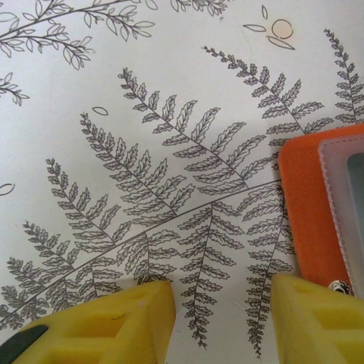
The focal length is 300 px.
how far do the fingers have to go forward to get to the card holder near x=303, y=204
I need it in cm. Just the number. 1.0
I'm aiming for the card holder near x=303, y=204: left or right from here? right
